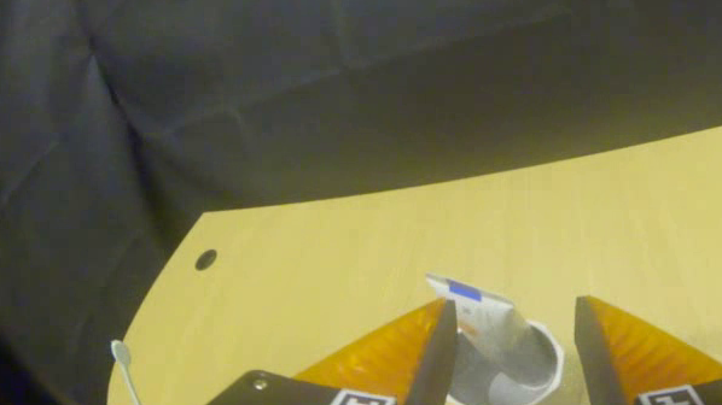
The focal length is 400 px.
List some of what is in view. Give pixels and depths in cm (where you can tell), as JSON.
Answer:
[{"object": "cup", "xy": [502, 382]}, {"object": "toothpaste", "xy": [479, 312], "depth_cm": 17.3}]

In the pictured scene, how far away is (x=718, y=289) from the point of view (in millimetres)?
211

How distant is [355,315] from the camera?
1.364ft

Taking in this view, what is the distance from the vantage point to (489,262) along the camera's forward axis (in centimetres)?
38.3

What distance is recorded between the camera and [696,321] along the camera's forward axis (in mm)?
209

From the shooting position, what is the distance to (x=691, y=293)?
228 mm

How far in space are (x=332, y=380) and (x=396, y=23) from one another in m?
0.458

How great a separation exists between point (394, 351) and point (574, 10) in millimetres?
421

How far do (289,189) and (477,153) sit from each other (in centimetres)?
39.4

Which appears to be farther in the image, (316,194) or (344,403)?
(316,194)

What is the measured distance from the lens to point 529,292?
329 mm

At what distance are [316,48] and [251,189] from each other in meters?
0.411

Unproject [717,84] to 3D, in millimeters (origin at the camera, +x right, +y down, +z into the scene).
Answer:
(425, -152, 302)

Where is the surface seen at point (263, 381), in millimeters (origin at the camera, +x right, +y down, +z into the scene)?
(-32, 55, 94)

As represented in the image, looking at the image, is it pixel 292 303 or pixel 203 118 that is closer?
pixel 292 303

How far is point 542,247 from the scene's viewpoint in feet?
1.185

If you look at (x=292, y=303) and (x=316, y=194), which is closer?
(x=292, y=303)

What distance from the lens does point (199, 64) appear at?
66.1cm
